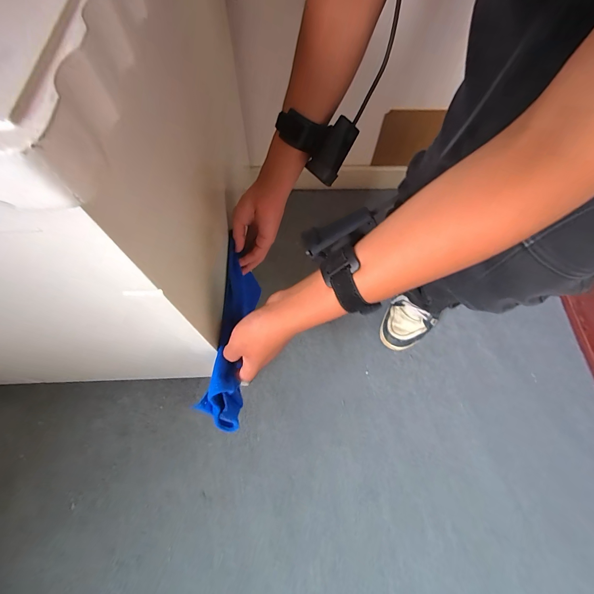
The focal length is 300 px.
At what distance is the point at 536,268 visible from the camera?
283mm

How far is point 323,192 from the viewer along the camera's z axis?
0.864m

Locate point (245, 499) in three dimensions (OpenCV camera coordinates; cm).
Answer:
(-10.1, 39.4, 58.4)

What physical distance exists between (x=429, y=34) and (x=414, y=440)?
0.786 m

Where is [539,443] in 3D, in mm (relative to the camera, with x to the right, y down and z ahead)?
(514, 310, 633)

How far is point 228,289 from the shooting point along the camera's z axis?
0.429 m

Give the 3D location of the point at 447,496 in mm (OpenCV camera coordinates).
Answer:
(301, 398, 598)

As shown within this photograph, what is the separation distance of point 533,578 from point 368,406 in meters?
0.402

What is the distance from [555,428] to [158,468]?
2.746 feet

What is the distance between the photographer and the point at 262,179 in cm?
41.8

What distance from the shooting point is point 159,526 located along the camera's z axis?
56.8cm

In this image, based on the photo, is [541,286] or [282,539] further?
[282,539]

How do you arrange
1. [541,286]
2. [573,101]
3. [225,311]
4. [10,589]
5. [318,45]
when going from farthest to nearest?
[10,589] > [225,311] > [318,45] > [541,286] > [573,101]

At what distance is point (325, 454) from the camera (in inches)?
24.20

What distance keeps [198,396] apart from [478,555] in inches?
24.45

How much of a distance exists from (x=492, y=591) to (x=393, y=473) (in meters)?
0.240

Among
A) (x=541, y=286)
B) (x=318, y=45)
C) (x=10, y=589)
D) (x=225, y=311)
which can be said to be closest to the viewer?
(x=541, y=286)

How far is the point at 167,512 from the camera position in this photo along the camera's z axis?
57.7 centimetres

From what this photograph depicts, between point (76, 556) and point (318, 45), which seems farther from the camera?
point (76, 556)

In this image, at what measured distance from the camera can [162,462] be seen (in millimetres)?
608

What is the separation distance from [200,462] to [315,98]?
0.659m

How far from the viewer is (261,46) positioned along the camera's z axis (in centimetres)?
61.8

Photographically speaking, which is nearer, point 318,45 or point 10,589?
point 318,45
